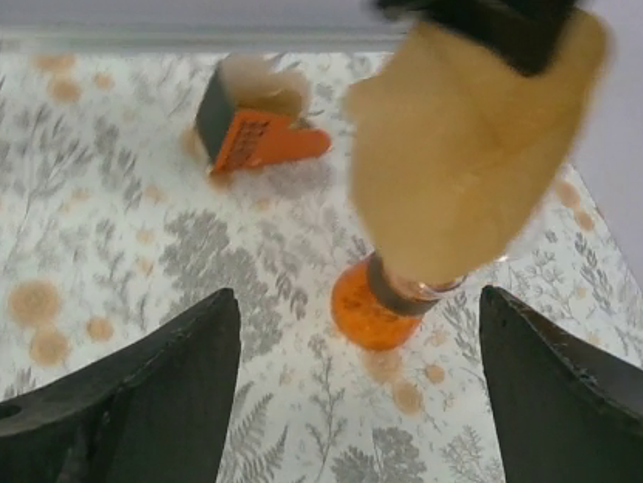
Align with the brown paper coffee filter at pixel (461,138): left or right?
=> Right.
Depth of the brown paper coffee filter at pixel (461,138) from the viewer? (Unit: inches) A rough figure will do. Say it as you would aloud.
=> Ten inches.
